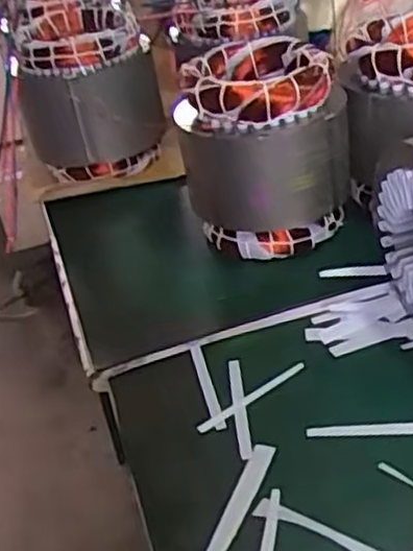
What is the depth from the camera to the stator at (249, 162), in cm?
67.9
